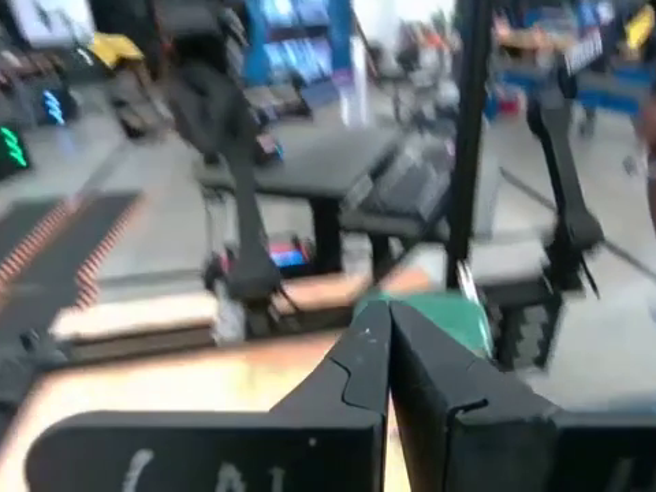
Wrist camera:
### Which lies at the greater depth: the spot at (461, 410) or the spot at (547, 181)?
spot at (547, 181)

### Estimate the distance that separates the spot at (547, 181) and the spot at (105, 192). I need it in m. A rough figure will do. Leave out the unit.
3.7

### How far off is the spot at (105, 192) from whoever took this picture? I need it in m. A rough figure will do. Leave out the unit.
3.8

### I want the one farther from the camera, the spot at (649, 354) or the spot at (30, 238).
spot at (30, 238)

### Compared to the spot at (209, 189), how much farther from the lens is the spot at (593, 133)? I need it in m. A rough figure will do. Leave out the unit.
3.4

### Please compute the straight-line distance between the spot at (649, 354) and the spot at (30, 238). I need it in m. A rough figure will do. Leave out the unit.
3.7

